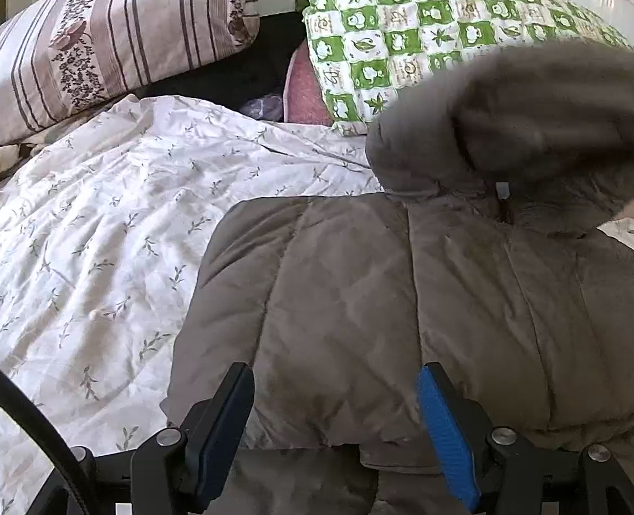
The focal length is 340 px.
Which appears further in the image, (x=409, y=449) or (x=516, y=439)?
(x=409, y=449)

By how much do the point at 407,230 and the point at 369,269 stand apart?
0.048 metres

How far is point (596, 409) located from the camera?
11.9 centimetres

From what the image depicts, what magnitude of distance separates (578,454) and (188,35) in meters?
0.537

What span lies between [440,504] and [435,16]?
466mm

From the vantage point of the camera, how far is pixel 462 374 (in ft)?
0.415

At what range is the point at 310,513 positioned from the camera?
11.0 cm

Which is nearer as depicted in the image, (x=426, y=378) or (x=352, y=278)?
(x=426, y=378)

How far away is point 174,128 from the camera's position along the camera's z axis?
42.4 centimetres

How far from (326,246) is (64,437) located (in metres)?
0.199

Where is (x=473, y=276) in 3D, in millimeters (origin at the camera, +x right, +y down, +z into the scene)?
(84, 9, 170)

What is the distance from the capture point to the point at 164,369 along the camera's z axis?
0.633ft

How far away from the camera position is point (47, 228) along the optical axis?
28.8 cm

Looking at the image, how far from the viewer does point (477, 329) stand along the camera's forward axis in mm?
141

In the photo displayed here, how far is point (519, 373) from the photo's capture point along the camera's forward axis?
12.8 centimetres

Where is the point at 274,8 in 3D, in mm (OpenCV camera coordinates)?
(-93, -507, 553)

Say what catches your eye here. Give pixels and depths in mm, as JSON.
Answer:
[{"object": "grey padded hooded jacket", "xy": [450, 310], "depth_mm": 148}, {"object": "green-checked pillow", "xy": [428, 27], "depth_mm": 331}]

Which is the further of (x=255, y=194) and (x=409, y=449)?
(x=255, y=194)
